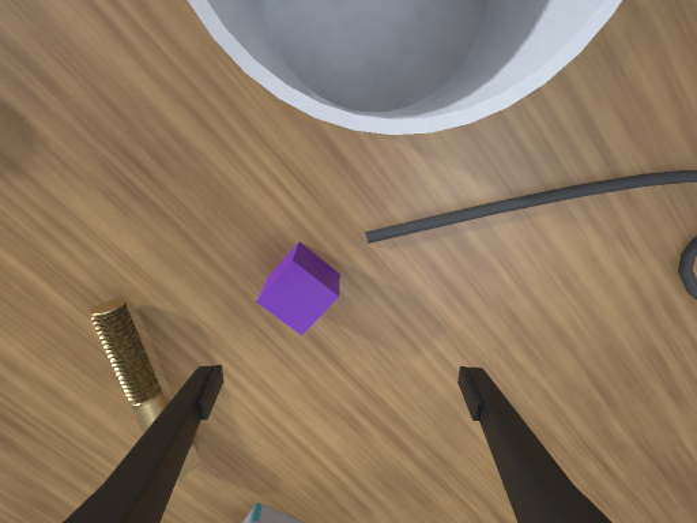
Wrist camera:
> Based on this photo, what's the distance between the spot at pixel <655, 112> and the cube at <300, 289> in inches?
The Euclidean distance from the spot at pixel <655, 112> to the cube at <300, 289> measures 6.6 in.
> From this vantage point, how far off is the spot at pixel <63, 504> in inches?
The spot at pixel <63, 504> sits 10.0 in from the camera.
> Compute the depth of the cube at <300, 289> in camera coordinates. Answer in inches.
In this image, the depth of the cube at <300, 289> is roughly 6.8 in.
> Camera-to-spot at pixel <507, 147> range in inches?
From the viewpoint of this photo, the spot at pixel <507, 147> is 7.0 in away.
